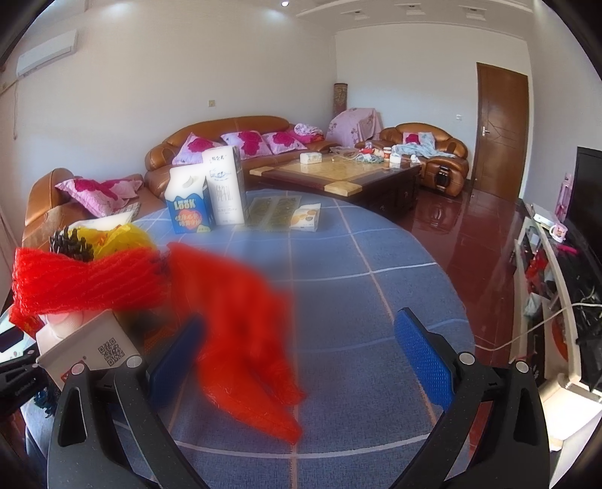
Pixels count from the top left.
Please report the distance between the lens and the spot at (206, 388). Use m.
0.11

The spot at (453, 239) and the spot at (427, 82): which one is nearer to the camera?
spot at (453, 239)

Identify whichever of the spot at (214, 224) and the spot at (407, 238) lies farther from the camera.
spot at (214, 224)

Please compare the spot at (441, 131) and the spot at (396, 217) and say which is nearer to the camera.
spot at (396, 217)

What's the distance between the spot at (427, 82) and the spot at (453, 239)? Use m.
2.74

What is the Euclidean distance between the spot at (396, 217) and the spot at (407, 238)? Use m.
1.53

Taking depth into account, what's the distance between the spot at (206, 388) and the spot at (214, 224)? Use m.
0.32

